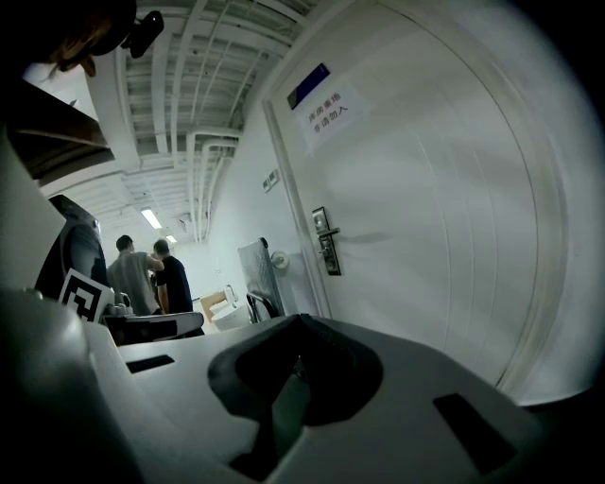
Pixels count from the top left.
The spot at x=192, y=206 — depth?
Answer: Roughly 2.24 metres
Could you tell me how far apart the spot at x=392, y=329 and the spot at x=209, y=196 really are?
Answer: Roughly 2.76 metres
How far is the spot at x=194, y=244 from where the picture was taken?
Answer: Roughly 4.74 metres
The spot at x=306, y=188 vs the spot at x=392, y=329: is the first one farther from the camera? Yes or no?
Answer: Yes
